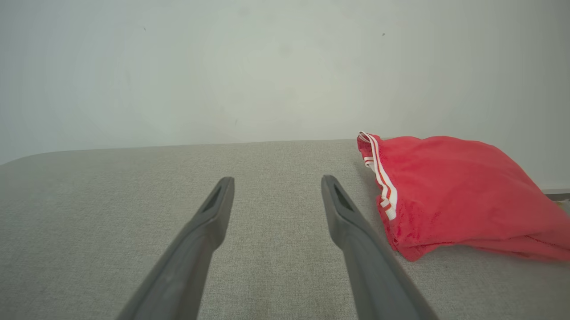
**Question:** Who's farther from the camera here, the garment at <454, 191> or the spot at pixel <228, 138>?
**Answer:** The spot at pixel <228, 138>

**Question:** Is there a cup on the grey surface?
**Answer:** No, there is no cup in view.

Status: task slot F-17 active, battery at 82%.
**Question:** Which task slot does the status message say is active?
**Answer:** Slot F-17

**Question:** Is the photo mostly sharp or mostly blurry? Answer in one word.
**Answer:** Sharp

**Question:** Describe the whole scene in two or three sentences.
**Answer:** A bundled piece of red fabric with white stripes along one edge lies on the right side of a plain grey surface. Two dark gripper fingers reach in from the bottom of the photo. A pale, mostly bare wall fills the background.

